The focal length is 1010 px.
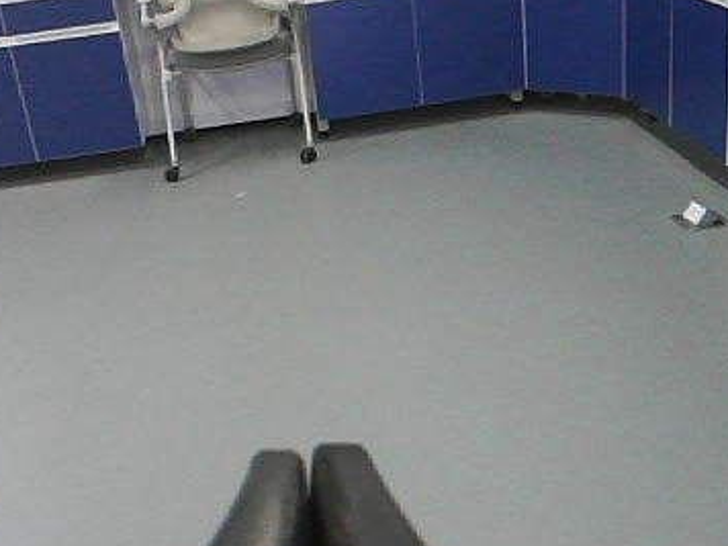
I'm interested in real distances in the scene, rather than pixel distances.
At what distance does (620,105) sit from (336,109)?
103.0 cm

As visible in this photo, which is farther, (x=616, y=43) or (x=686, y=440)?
(x=616, y=43)

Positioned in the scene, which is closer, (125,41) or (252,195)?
(252,195)

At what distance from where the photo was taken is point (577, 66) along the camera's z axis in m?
3.59

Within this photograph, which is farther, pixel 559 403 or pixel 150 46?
pixel 150 46

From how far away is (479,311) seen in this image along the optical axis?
2.32 metres

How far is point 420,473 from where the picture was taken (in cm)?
178.5

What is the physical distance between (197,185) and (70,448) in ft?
5.15

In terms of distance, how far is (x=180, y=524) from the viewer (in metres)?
1.72

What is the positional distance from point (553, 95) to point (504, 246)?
1.42 metres

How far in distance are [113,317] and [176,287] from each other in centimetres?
20.4

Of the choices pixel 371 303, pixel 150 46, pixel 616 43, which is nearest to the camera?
pixel 371 303

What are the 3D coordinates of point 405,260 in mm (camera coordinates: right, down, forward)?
(109, -32, 2637)

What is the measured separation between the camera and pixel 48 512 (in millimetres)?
1791

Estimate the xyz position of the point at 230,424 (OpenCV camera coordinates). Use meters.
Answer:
(-0.266, 0.301, 1.991)

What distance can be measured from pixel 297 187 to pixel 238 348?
1.10 metres

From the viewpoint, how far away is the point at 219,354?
7.424 ft

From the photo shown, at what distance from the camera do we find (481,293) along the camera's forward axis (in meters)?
2.41

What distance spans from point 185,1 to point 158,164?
675 mm

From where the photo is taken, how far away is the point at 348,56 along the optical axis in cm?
360.9

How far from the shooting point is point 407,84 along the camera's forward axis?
3684 mm

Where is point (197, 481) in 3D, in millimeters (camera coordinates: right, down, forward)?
(-304, 382, 1832)

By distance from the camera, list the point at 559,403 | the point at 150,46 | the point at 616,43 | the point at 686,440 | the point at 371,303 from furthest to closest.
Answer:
the point at 150,46, the point at 616,43, the point at 371,303, the point at 559,403, the point at 686,440
